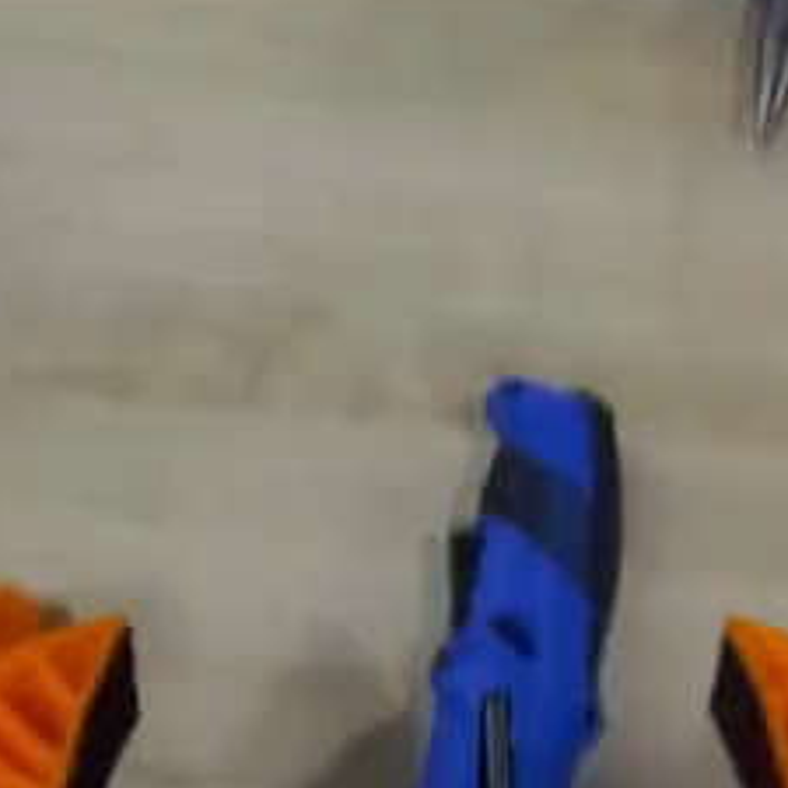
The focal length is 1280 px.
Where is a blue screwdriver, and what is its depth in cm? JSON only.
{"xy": [541, 544], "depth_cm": 41.1}
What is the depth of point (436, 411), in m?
0.462
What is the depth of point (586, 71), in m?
0.496
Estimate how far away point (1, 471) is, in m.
0.457
